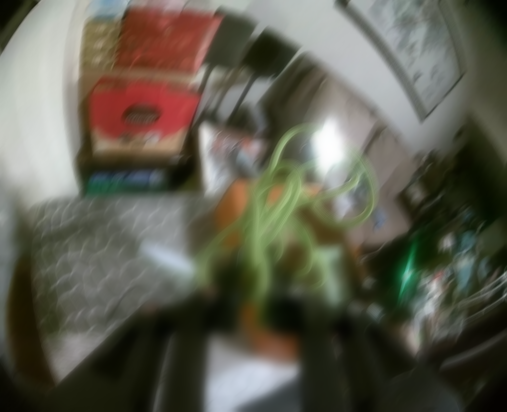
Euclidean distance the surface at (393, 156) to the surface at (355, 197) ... 65.7 centimeters
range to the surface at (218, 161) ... 70.4 centimeters
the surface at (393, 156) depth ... 129.9 centimeters
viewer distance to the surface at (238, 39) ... 48.5 centimeters
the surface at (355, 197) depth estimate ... 113.1 centimeters
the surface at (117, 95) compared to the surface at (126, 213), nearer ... the surface at (126, 213)
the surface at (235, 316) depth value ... 6.7 centimeters
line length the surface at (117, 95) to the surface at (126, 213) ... 33.4 centimeters
